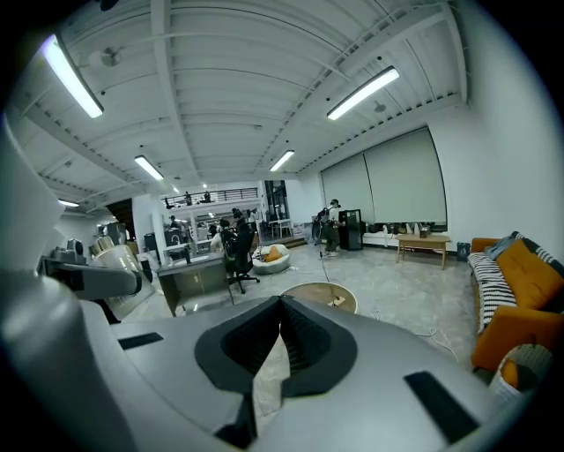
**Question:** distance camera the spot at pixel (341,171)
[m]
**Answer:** 3.7

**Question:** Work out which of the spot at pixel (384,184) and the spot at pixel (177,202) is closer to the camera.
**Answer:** spot at pixel (384,184)

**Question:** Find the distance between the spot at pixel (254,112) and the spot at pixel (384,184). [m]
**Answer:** 3.2

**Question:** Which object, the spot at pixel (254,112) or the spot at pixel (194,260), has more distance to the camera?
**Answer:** spot at pixel (254,112)

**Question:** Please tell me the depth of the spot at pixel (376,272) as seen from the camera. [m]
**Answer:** 1.8

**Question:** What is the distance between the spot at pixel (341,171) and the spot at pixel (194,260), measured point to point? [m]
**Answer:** 4.2

